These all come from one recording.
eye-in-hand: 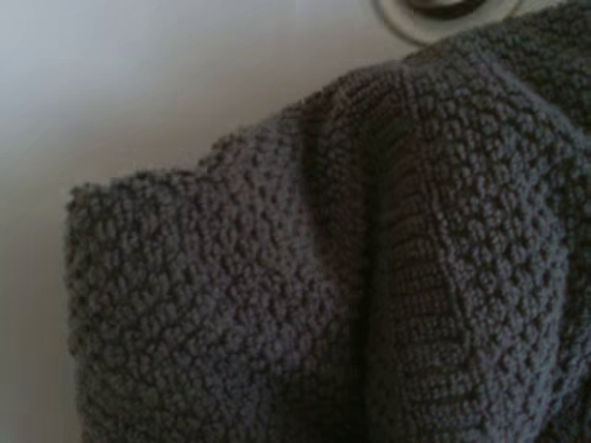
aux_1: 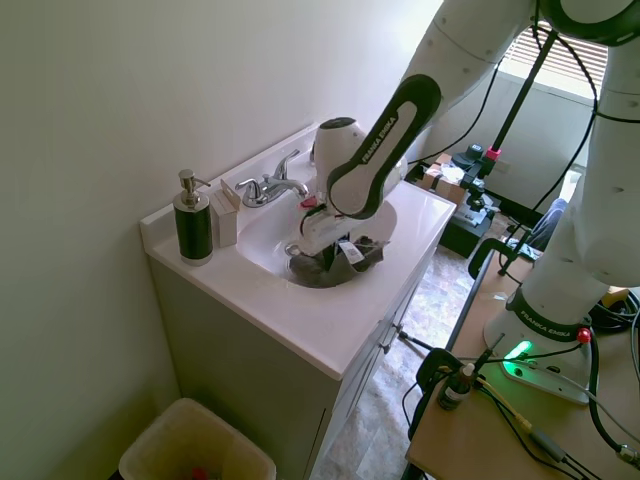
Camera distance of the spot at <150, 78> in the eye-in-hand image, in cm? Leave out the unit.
18.6
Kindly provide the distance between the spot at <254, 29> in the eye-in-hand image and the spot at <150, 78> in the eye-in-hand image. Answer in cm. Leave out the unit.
3.8
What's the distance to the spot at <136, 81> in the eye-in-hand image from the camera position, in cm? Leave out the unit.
18.5
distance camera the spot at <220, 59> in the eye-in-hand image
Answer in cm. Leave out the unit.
18.6
